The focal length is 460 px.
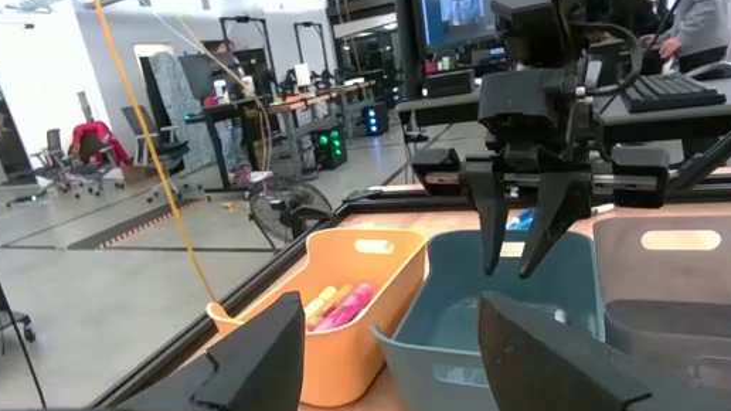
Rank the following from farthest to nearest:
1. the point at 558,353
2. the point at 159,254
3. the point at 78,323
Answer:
the point at 159,254 > the point at 78,323 > the point at 558,353

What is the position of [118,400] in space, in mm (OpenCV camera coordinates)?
(-221, 174, 390)

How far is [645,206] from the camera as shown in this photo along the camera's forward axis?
33.6 centimetres

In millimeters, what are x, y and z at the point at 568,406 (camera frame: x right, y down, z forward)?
(31, 31, 70)

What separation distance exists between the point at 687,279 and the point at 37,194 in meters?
5.516

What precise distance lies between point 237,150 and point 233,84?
0.566 m

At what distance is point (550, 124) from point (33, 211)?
516.0cm

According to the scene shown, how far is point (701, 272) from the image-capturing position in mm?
407

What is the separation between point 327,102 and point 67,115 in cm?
272.9

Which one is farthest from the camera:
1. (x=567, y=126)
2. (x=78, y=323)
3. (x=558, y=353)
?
(x=78, y=323)

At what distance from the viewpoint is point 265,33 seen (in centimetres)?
464.0

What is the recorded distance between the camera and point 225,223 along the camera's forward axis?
335.3 cm

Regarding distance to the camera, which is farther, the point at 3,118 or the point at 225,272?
the point at 3,118

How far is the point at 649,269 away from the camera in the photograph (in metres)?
0.422

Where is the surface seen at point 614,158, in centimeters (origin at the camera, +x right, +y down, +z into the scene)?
(17.0, -3.2, 32.3)

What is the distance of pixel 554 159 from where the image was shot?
33.9 cm

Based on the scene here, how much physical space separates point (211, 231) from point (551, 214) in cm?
315.0

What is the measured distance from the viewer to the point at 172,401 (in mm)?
57

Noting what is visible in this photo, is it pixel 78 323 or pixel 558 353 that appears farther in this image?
pixel 78 323

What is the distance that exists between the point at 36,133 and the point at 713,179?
549.8cm

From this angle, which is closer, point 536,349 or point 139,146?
point 536,349

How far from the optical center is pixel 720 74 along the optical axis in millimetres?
1210

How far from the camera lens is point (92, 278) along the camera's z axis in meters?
2.720
